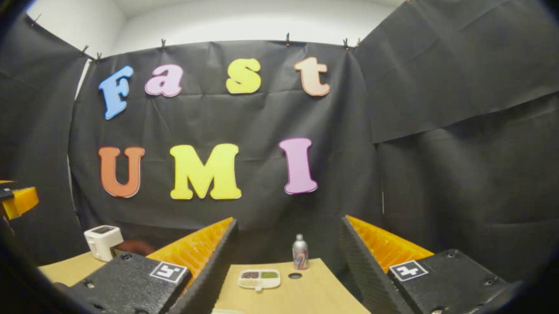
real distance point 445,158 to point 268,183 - 77.1 centimetres
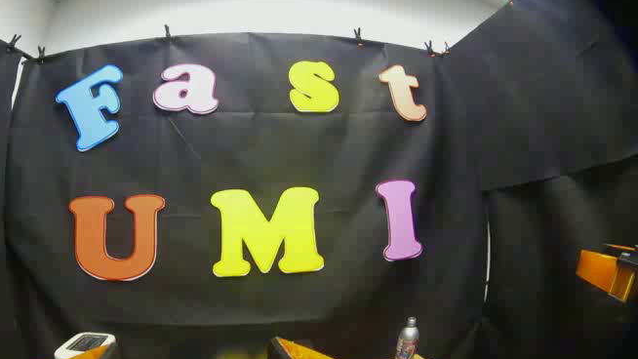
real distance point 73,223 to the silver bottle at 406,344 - 108.0 centimetres
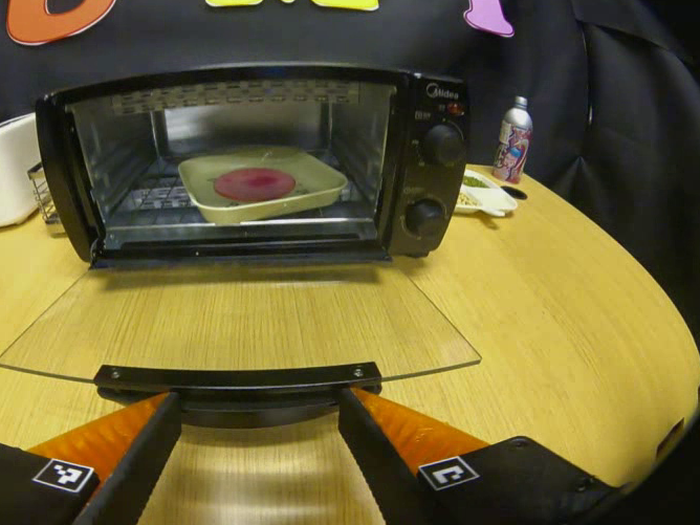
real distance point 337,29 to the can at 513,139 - 39.3 centimetres
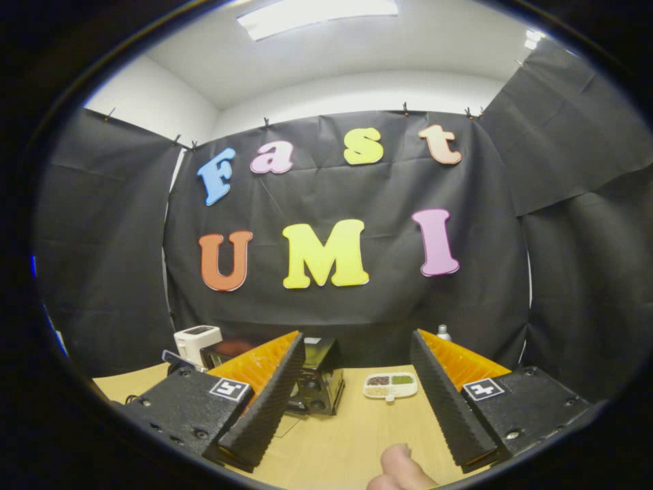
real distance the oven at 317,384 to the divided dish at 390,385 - 26.6 centimetres
